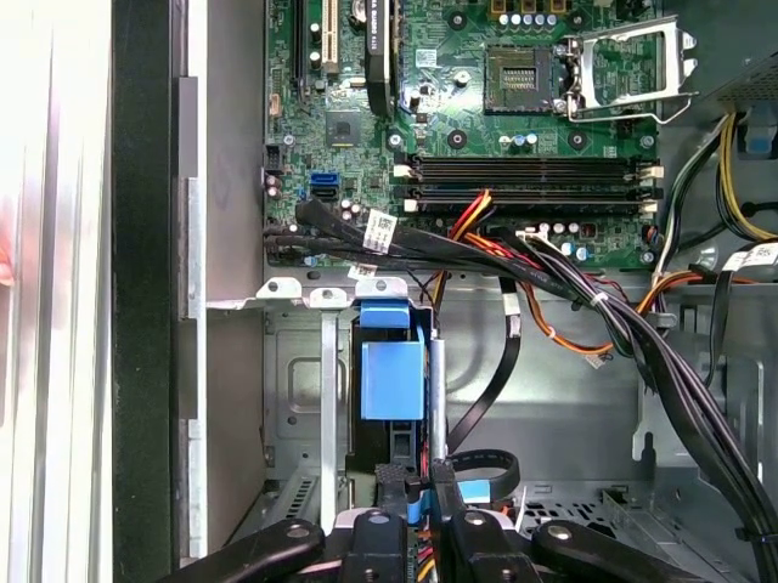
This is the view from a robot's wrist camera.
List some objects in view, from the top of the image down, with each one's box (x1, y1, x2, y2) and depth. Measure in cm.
- green motherboard: [264, 0, 658, 270], 29.9 cm
- black RAM slot: [291, 0, 309, 101], 29.3 cm
- metal CPU socket bracket: [554, 16, 698, 125], 29.4 cm
- black cable bundle: [667, 136, 721, 262], 29.4 cm
- black RAM slot: [408, 157, 642, 187], 29.2 cm
- black RAM slot: [395, 186, 660, 216], 28.4 cm
- black cable bundle: [298, 202, 778, 583], 19.8 cm
- black cable bundle: [705, 239, 778, 386], 22.6 cm
- black cable bundle: [446, 278, 522, 454], 26.0 cm
- blue plastic latch: [360, 300, 411, 329], 15.7 cm
- blue plastic latch: [361, 327, 424, 420], 16.1 cm

